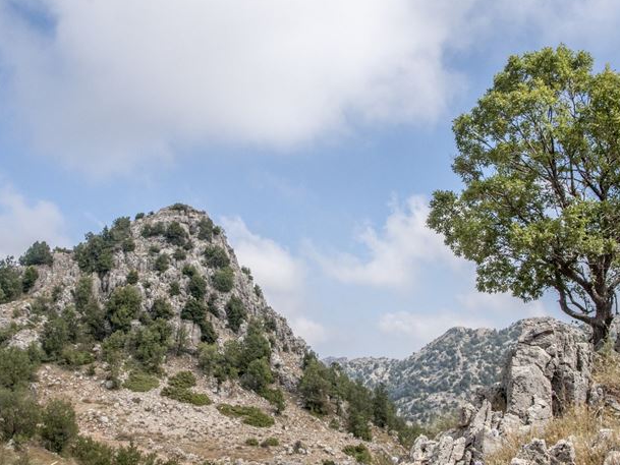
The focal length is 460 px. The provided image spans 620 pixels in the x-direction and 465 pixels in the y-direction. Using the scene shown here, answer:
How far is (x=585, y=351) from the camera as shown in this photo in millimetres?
8976

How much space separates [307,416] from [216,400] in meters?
11.8

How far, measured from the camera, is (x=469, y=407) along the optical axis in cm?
865

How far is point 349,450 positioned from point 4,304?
55872mm

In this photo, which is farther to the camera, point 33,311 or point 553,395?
point 33,311

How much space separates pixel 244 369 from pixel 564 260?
56.8 metres

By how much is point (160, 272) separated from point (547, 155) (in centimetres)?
7605

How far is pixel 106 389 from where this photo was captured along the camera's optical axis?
53.1 metres

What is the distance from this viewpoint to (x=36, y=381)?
50975 millimetres

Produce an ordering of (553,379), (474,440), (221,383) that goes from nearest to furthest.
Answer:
(474,440) < (553,379) < (221,383)

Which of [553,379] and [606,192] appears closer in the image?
[553,379]

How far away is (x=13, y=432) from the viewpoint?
30.9 metres

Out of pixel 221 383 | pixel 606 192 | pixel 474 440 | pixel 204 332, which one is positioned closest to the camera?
pixel 474 440

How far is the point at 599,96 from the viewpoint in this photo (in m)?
12.3

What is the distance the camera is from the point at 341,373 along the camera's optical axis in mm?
74943

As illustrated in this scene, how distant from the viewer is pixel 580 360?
28.9 feet

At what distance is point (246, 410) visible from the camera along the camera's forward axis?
2182 inches

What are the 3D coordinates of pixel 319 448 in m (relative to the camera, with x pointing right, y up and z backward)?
(0.96, -21.91, -46.49)

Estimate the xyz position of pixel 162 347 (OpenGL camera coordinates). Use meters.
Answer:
(-19.31, -15.19, -62.03)

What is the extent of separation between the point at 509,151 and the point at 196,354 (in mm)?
60870

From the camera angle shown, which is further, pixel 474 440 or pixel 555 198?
pixel 555 198

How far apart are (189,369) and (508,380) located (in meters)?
60.4

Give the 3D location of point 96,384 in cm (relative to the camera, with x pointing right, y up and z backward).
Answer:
(-2412, -1725, -5378)
